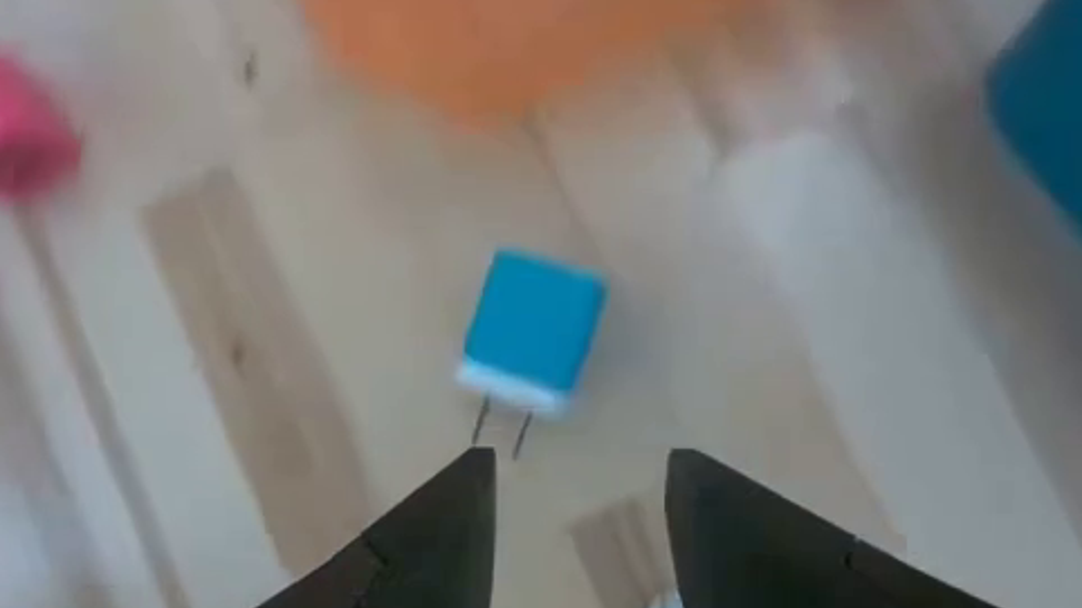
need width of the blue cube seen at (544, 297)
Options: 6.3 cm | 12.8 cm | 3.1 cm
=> 3.1 cm
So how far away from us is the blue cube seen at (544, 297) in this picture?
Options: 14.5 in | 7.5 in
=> 7.5 in
